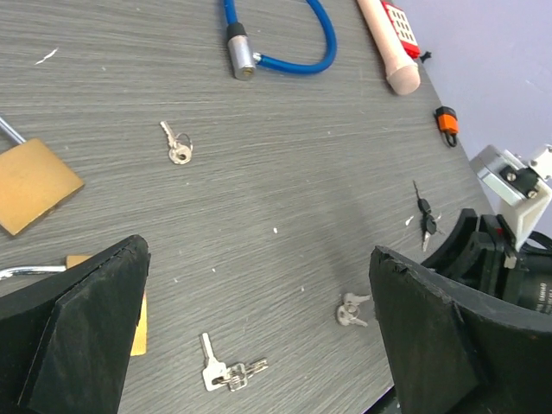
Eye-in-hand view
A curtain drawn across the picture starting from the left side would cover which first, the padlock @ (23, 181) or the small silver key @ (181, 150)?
the padlock
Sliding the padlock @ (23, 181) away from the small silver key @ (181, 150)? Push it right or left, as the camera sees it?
left
